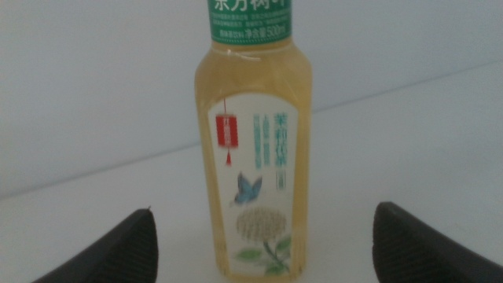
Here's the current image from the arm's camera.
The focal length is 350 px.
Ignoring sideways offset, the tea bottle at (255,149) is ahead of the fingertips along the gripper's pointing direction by 64 mm.
